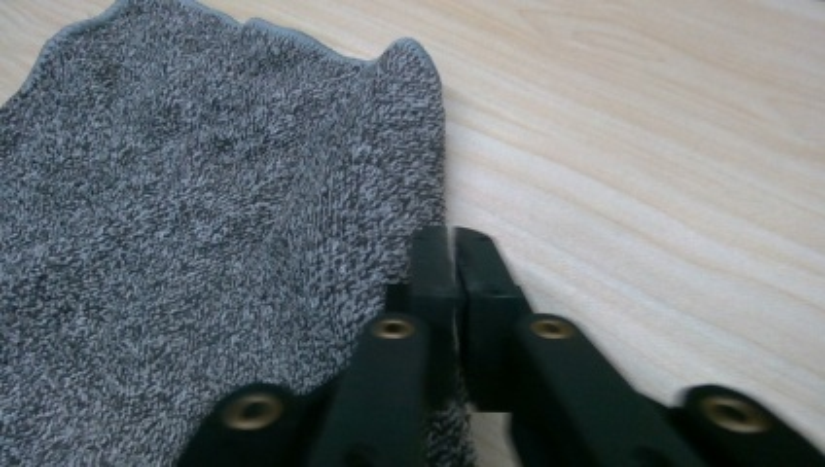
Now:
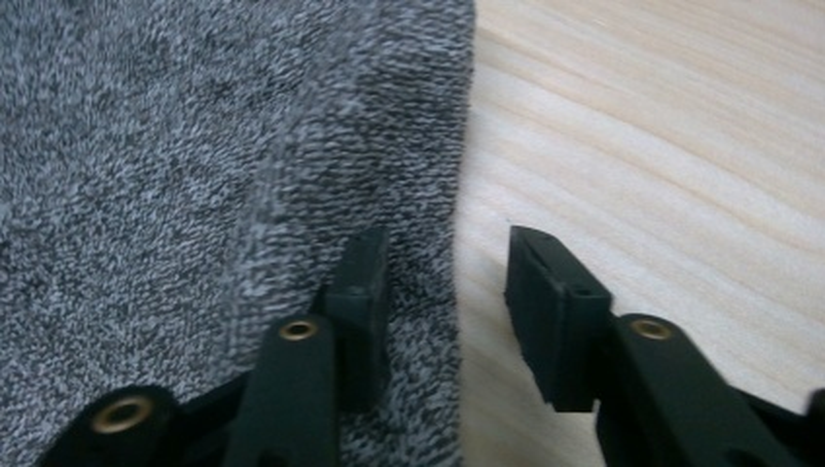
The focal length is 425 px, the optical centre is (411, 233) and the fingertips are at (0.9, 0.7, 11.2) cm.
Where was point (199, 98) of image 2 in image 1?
[204, 152]
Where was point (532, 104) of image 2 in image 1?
[483, 151]
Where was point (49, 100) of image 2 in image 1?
[81, 157]
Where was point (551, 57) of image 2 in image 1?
[500, 111]
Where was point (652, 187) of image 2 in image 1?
[583, 219]
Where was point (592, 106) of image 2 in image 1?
[533, 151]
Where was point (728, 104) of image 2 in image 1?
[647, 147]
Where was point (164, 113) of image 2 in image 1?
[175, 166]
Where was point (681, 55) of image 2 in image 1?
[609, 107]
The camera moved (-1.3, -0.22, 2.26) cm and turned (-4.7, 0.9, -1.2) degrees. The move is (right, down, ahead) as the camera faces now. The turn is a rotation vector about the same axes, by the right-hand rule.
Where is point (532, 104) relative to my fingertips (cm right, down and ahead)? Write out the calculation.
In image 1: (483, 151)
Lens distortion: small
Corrected for the turn = (483, 151) rotated by (4.7, -0.9, 1.2) degrees = (480, 116)
Disparity in x = 480 - 532 = -52 px
Pixels from centre = 480 - 411 = 69 px
Depth = (focal length · move right - pixels from centre · move ahead) / disparity = (425 · (-1.3) - 69 · 2.26) / (-52) = (-552.5 - 155.94) / (-52) = -708.44 / (-52) = 13.6 cm
Right of the camera = (x - centre x) · depth / focal length = (532 - 411) · 13.6 / 425 = 3.9 cm
Down from the camera = (y - centre y) · depth / focal length = (104 - 233) · 13.6 / 425 = -4.1 cm
From the fingertips = (right, down, depth) - fingertips = (3.9, -4.1, 13.6) - (0.9, 0.7, 11.2) = (3.0, -4.8, 2.4) cm
Between the fingers? no
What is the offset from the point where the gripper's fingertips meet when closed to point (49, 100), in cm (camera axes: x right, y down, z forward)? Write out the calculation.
In image 1: (81, 157)
Lens distortion: small, but the parallax is too slight for a reliable depth
Depth by eye ≈ 14.0 cm
Right of the camera ≈ -12.1 cm
Down from the camera ≈ -4.4 cm
From the fingertips = (right, down, depth) - fingertips = (-12.1, -4.4, 14.0) - (0.9, 0.7, 11.2) = (-13.0, -5.1, 2.8) cm
Between the fingers? no
